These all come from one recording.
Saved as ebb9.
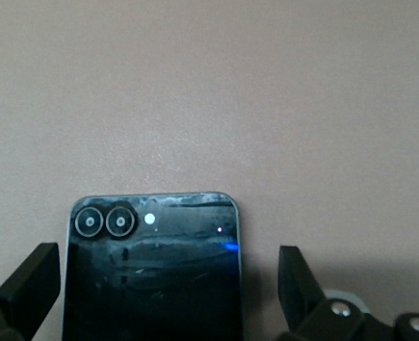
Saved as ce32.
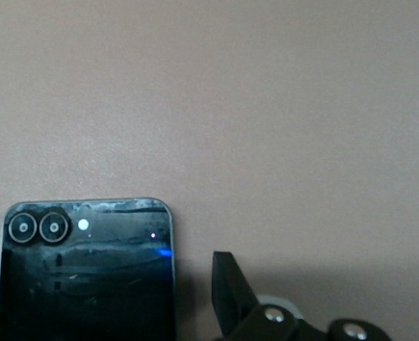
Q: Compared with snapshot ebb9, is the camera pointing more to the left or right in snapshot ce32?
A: right
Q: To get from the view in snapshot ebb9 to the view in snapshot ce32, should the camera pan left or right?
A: right
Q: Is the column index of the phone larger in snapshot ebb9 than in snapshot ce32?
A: yes
